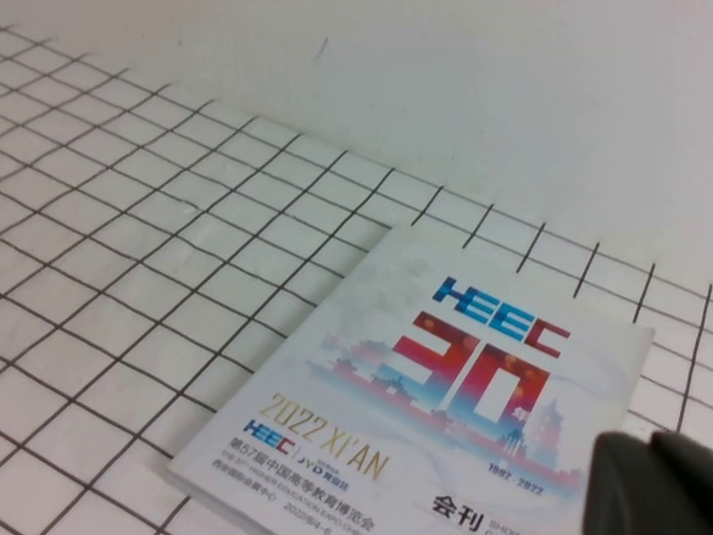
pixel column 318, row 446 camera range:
43.6cm
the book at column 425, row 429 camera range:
45.8cm
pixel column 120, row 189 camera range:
60.8cm
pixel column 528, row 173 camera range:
63.9cm
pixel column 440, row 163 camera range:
67.1cm
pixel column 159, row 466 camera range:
42.3cm
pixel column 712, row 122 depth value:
55.0cm
